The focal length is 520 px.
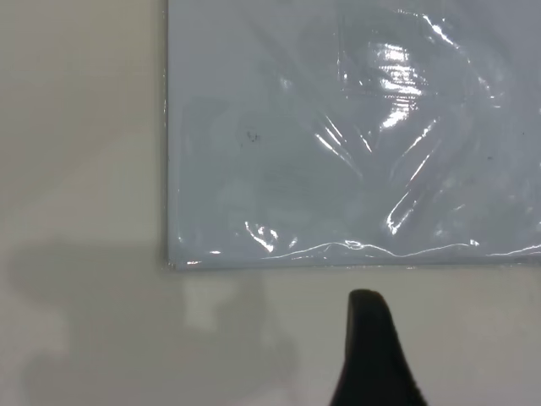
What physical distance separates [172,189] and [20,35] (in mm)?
122

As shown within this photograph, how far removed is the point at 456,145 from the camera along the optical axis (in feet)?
1.235

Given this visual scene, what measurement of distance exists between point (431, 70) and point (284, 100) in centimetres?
11.7

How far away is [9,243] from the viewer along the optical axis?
28.3cm

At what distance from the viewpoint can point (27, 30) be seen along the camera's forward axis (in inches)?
11.87

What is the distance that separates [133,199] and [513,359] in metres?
0.280

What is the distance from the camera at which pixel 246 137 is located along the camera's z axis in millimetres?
330

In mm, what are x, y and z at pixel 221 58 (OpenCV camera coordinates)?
(-35, -96, 333)

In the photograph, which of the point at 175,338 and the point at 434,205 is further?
the point at 434,205

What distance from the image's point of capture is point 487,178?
38.0 cm

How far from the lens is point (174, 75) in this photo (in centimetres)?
32.3

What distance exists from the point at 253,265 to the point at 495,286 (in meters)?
0.179

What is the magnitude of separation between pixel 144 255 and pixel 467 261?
0.725ft

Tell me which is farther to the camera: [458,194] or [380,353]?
[458,194]

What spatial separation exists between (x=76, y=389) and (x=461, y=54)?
0.341 meters

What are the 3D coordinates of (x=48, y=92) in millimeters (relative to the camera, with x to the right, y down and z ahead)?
(-131, -67, 300)

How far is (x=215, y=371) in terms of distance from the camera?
1.002 feet

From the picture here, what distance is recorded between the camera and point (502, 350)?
365mm

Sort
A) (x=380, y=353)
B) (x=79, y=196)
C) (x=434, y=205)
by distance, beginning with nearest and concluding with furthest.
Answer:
(x=380, y=353) < (x=79, y=196) < (x=434, y=205)

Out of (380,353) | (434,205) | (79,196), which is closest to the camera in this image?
(380,353)

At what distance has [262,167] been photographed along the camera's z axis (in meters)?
0.330

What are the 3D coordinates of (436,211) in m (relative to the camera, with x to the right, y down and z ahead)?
(0.112, 0.002, 0.364)
